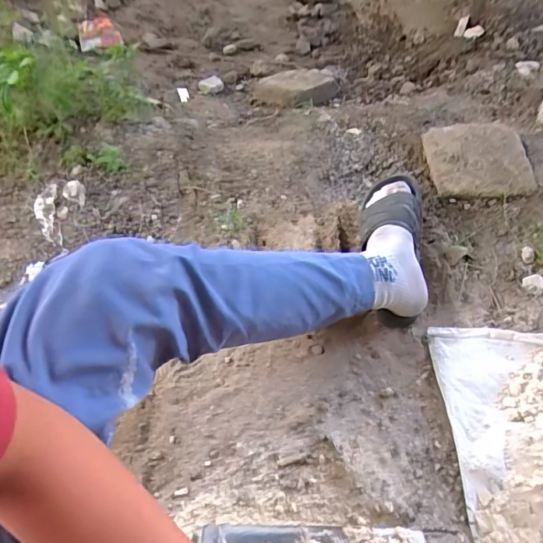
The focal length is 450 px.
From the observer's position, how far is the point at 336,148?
3.488ft

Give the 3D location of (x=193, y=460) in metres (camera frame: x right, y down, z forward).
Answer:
(-0.112, 0.273, 0.649)

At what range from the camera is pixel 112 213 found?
0.900 m

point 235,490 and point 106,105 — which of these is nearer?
point 235,490

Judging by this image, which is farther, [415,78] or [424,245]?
[415,78]

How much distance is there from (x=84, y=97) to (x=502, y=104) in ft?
3.453

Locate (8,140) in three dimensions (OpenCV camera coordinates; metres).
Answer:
(-0.577, -0.287, 0.996)

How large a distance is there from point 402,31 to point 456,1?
0.261 metres

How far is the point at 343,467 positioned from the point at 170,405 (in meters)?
0.275

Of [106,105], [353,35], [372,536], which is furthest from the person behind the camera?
[353,35]

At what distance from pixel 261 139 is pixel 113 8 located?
3.938 ft

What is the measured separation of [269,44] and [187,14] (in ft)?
1.898

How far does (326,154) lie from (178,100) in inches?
27.76

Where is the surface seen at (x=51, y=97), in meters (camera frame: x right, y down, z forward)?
(-0.450, -0.355, 0.927)

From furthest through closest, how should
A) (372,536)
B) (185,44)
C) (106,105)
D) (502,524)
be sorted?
1. (185,44)
2. (106,105)
3. (502,524)
4. (372,536)

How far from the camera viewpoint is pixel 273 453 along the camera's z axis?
2.136 ft

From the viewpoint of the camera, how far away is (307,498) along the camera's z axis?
613mm

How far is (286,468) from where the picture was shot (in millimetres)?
636

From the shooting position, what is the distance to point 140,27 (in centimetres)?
181.8

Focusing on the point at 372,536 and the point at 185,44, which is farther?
the point at 185,44

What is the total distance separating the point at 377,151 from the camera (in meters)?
1.061

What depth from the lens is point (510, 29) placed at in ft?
4.664

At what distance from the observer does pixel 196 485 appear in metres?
0.625
